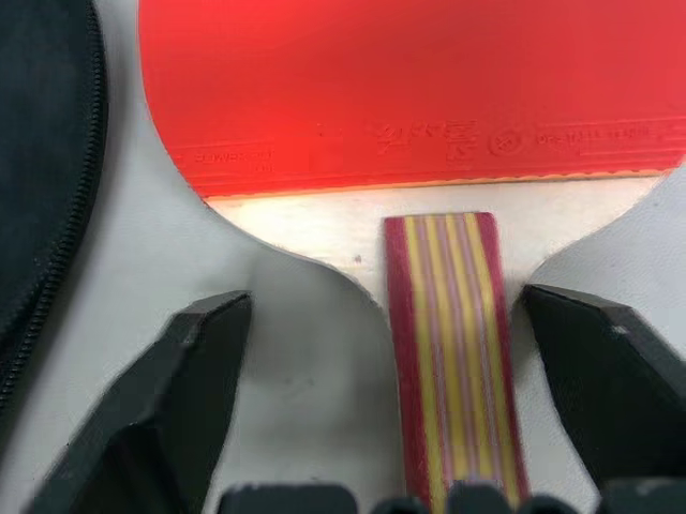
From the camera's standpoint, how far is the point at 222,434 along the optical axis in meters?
0.081

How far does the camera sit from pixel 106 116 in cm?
11.6

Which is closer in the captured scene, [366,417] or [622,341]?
[622,341]

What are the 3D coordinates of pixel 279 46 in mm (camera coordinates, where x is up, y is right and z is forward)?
(52, -14, 104)

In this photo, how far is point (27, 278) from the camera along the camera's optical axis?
0.341ft

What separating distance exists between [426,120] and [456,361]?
5.7 centimetres

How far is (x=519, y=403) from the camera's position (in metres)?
0.100

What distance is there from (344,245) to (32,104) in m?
0.094

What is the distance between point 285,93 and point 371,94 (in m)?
0.021

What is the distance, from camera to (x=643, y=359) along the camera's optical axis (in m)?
0.065

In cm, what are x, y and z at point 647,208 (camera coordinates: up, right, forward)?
(1.3, 8.1, 10.9)

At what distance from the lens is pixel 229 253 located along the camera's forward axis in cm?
11.2

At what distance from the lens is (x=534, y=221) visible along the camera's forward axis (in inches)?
3.82

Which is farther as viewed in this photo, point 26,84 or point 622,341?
point 26,84

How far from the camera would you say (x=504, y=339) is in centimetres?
8.5

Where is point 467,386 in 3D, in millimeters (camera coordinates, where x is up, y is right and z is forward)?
(-25, 25, 81)

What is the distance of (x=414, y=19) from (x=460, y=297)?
6.9cm

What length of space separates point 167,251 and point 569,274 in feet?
0.332

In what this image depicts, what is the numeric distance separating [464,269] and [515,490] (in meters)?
0.043

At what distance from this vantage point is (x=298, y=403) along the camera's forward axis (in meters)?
0.100
